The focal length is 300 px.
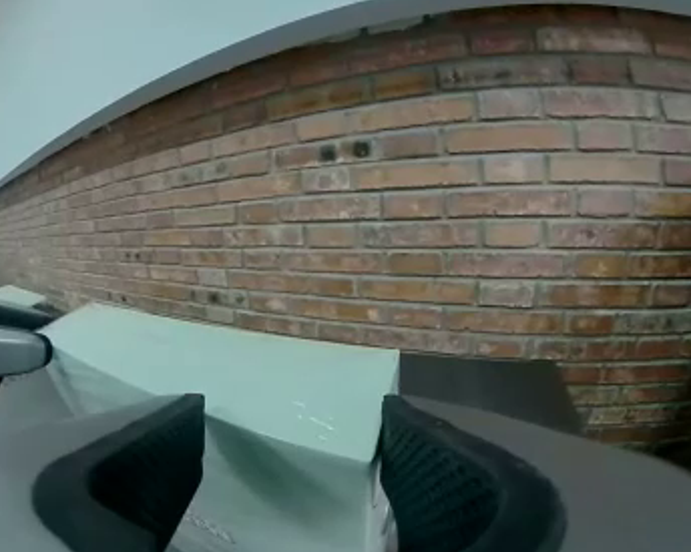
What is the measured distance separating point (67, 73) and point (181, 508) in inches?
46.59

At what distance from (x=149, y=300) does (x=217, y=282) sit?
366 millimetres

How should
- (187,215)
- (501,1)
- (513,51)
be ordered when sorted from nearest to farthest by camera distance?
(501,1)
(513,51)
(187,215)

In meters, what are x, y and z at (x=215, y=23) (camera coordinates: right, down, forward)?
(-0.233, -0.486, 0.429)

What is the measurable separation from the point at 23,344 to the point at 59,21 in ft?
4.027

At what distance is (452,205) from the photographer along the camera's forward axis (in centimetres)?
56.5

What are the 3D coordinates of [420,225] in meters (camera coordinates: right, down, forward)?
(0.150, -0.097, 0.595)

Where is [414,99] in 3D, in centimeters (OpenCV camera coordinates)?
(14.0, -32.7, 51.7)

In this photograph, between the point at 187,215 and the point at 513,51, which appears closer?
the point at 513,51

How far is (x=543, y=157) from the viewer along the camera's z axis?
48.8cm

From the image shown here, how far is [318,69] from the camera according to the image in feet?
1.774

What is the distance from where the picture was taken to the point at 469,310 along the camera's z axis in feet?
2.042

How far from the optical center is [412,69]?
0.497 m

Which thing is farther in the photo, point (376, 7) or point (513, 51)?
point (513, 51)

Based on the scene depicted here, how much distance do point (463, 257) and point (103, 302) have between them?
1.367 m

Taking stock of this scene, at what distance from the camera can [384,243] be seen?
62.9 centimetres

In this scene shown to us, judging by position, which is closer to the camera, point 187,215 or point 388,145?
point 388,145

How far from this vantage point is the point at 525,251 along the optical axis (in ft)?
1.814

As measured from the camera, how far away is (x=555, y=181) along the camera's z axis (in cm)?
49.6

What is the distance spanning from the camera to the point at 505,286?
22.99 inches

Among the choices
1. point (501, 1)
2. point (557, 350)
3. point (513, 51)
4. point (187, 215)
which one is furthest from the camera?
point (187, 215)

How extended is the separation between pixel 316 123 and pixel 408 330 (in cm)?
48.9

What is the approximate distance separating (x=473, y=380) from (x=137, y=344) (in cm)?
60.5
